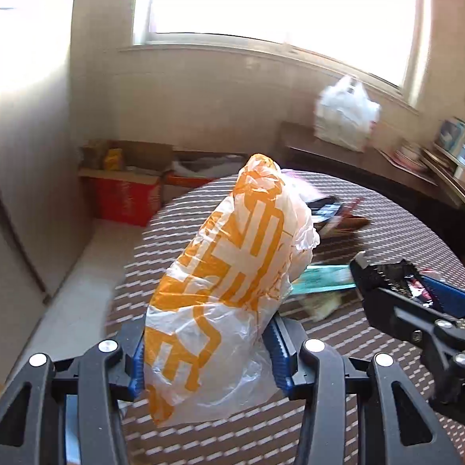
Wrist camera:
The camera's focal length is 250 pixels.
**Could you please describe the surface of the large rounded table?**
It is brown with a pattern of pale, dashed stripes.

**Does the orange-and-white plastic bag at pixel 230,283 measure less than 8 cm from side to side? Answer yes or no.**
Yes.

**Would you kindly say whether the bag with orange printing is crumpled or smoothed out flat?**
Crumpled

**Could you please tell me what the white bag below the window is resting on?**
A dark brown ledge

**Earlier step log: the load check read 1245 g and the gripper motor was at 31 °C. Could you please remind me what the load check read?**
1245 g

